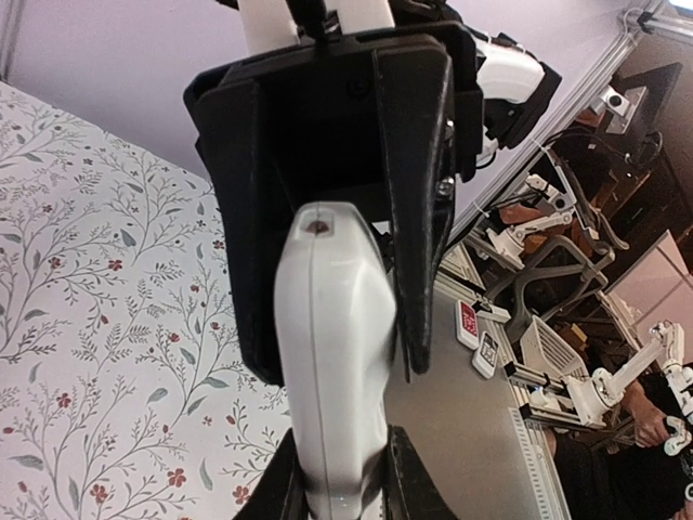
What distance is the point at (102, 239) from the camera at (millimeters)? Number only. 390
If you measured straight from the point at (116, 37) to the point at (319, 106) with a ruler, what would you get (millimeters)? Number only. 634
Straight-line distance, the point at (63, 59) to the point at (79, 473) (millimeters)? Number only. 680
Which one is deeper in the image, the point at (79, 473) or the point at (63, 59)? point at (63, 59)
What distance is the point at (319, 106) from the camera at (millimeters)? Number only. 106
